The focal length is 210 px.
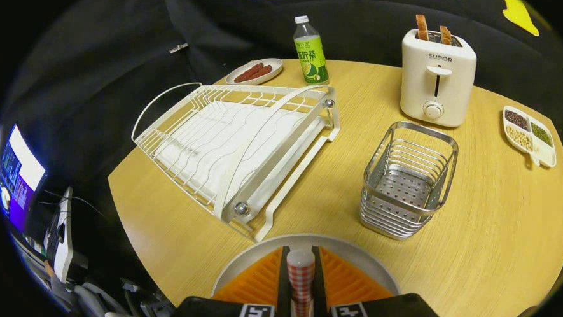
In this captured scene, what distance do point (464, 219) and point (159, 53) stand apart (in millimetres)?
1289

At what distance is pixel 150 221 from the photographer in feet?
1.057

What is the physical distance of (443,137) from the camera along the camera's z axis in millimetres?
165

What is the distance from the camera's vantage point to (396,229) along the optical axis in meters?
0.176

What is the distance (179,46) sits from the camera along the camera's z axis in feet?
2.806

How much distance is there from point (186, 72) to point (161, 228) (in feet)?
3.261

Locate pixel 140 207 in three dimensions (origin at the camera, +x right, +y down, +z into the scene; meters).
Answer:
(-0.304, 0.112, 0.356)

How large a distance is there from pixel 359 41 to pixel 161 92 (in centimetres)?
95.1

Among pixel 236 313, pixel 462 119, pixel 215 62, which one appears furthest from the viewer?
pixel 215 62

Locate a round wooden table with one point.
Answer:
[488,237]

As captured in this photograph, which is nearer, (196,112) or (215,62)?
(196,112)

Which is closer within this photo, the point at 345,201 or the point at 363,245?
the point at 363,245

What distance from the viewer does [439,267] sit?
14.8 cm

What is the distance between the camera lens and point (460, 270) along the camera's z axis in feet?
0.435

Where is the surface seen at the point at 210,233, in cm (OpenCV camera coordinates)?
(-10.6, 12.2, 27.3)

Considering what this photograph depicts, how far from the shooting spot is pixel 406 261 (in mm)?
171

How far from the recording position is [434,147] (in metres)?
0.265

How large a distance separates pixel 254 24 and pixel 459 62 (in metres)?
0.783
